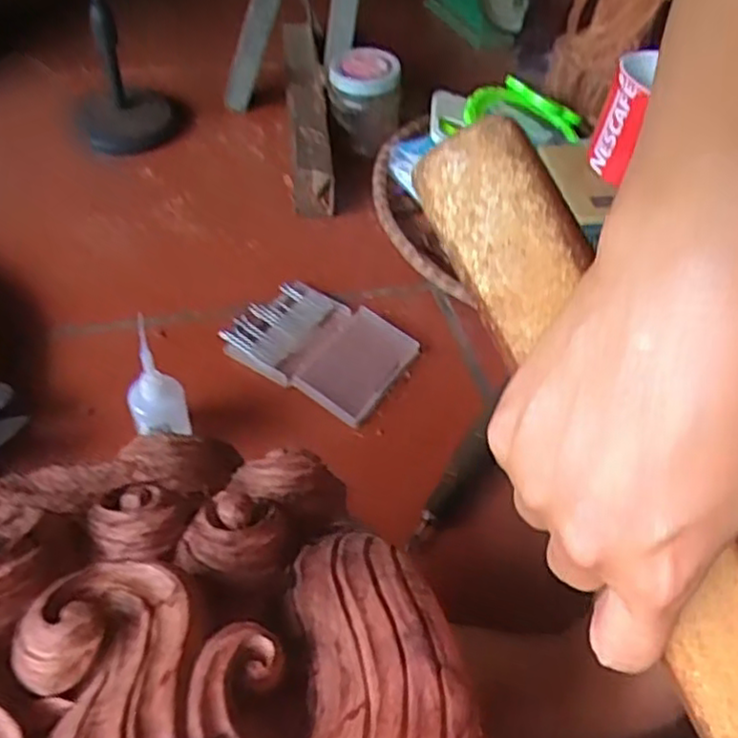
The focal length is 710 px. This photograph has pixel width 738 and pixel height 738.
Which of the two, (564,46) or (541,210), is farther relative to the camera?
(564,46)

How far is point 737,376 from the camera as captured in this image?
16.3cm

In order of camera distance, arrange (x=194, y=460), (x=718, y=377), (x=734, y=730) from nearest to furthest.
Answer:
(x=718, y=377) < (x=734, y=730) < (x=194, y=460)

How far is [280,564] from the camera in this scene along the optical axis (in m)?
0.249

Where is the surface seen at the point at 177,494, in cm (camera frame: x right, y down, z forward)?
(-7.6, 5.0, 28.0)

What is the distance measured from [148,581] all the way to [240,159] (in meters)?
0.566

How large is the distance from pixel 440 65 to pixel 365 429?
598 millimetres

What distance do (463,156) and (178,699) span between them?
179 millimetres

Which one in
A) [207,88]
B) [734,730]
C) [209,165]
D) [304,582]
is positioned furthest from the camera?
[207,88]

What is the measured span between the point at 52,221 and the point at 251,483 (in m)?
0.441

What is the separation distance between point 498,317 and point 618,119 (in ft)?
1.447

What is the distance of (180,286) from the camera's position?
600 millimetres

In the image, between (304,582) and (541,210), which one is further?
(304,582)

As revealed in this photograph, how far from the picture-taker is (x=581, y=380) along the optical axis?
0.181 metres

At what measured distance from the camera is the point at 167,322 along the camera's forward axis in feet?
1.875

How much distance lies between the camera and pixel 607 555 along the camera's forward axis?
18.4 centimetres

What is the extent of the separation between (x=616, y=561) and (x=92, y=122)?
2.208 ft

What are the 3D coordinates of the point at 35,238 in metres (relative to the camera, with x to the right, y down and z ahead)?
(-0.285, -0.112, 0.603)

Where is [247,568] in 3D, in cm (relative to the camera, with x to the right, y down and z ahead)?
(-4.2, 6.9, 24.3)

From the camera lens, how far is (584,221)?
602 millimetres

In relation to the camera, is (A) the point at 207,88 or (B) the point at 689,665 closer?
(B) the point at 689,665

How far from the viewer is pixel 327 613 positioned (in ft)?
0.745

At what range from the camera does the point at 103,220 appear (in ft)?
2.093
